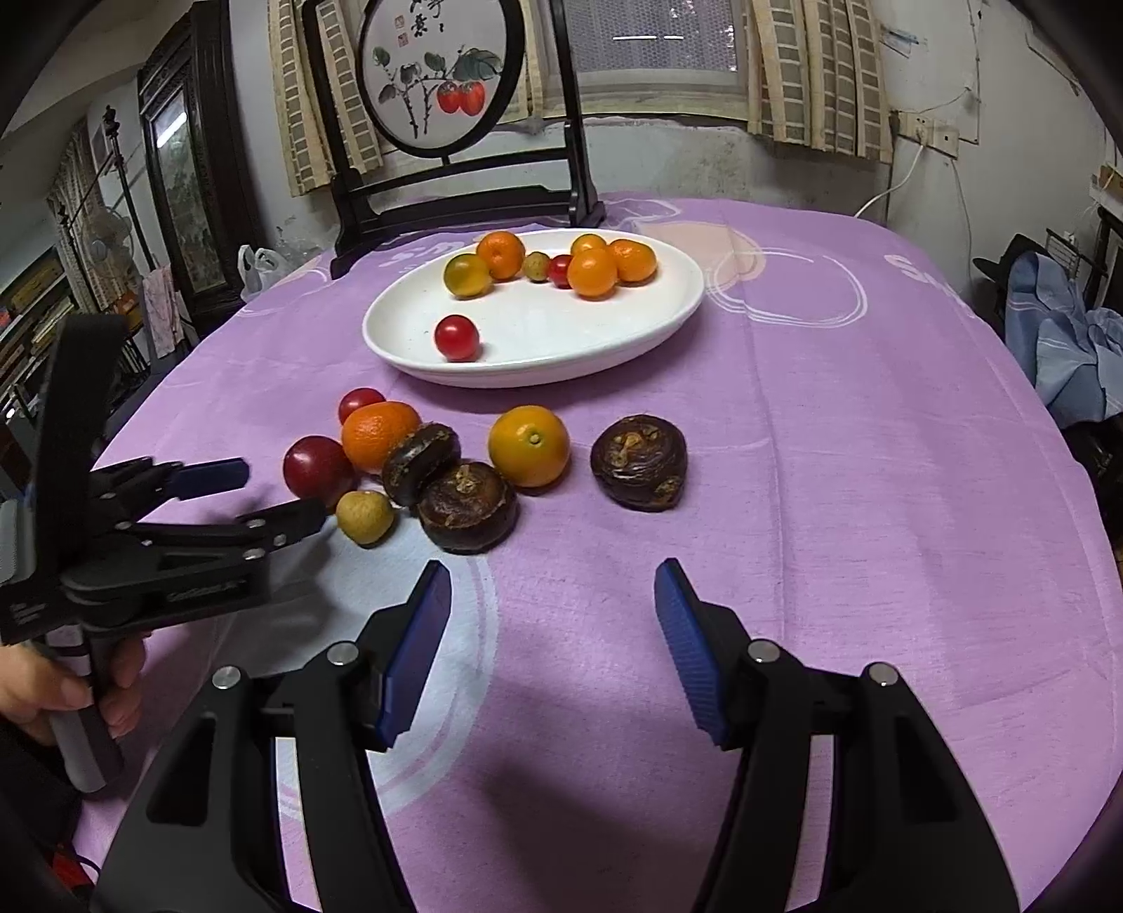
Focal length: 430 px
[request] To push the plastic bag near column 259, row 270 off the nearer of the photo's left and right edges, which side of it do I poke, right or left?
[reply] right
[request] If a divider is placed between the yellow-orange fruit near column 528, row 447 and the dark red tomato near column 317, row 463, on which side of it in the image does the yellow-orange fruit near column 528, row 447 end up, left or right?
[reply] right
[request] If the yellow-orange fruit near column 528, row 447 had been mistakenly moved to exactly where the dark red tomato near column 317, row 463 is, which way would it need to go back in the image, right or left?
[reply] right
